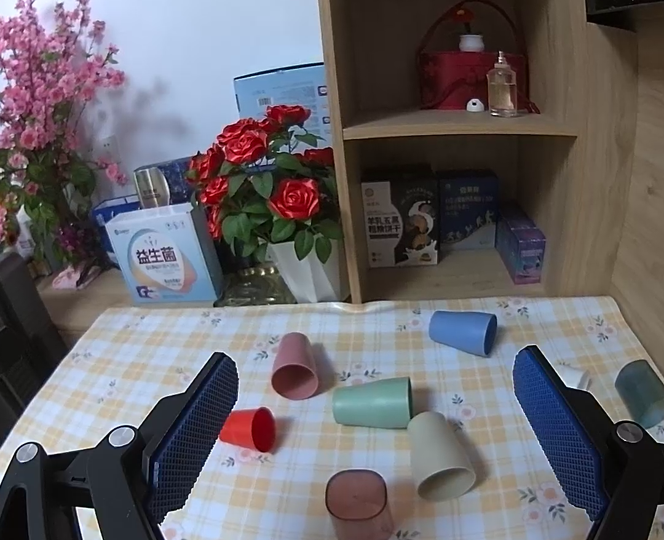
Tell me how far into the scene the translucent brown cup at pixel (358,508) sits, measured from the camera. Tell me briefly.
32.0 cm, roughly.

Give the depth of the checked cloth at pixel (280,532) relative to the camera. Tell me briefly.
Looks like 38.0 cm.

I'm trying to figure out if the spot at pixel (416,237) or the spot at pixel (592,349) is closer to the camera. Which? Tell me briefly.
The spot at pixel (592,349) is closer.

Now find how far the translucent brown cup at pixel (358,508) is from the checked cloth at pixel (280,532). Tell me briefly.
About 13.7 cm, straight-line.

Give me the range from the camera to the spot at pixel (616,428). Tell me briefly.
Depth: 6.4 cm.

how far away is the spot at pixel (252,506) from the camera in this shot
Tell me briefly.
It's about 41.6 cm away.

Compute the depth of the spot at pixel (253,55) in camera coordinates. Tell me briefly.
The spot at pixel (253,55) sits about 87.9 cm away.

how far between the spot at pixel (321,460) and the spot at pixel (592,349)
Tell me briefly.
Somewhere around 49.5 cm.

